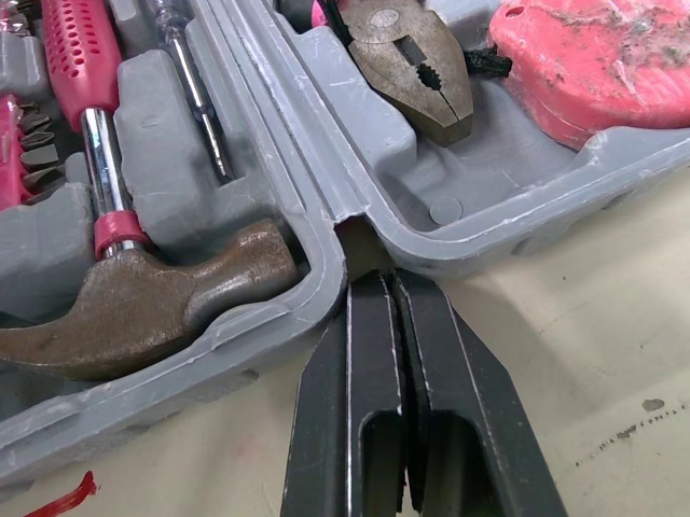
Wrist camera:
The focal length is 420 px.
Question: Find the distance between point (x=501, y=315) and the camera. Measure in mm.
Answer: 94 millimeters.

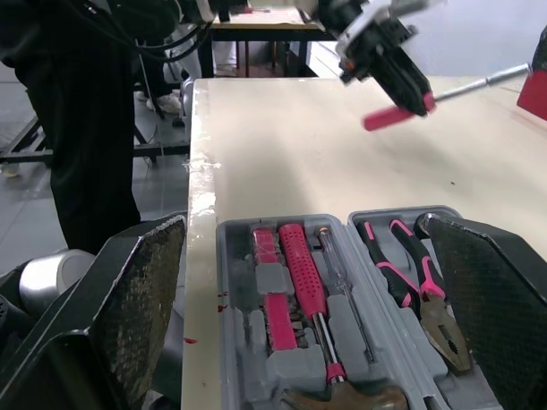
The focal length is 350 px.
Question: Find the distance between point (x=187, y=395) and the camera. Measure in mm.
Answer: 224 millimeters.

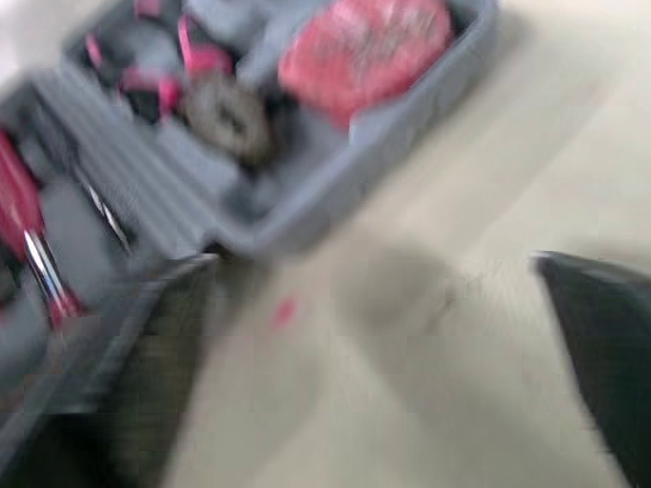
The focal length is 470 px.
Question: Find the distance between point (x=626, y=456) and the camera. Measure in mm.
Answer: 72 millimeters.

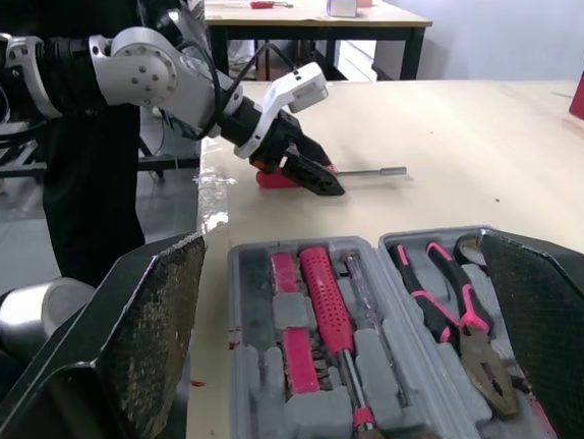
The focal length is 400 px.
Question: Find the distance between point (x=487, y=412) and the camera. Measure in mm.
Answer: 223 millimeters.

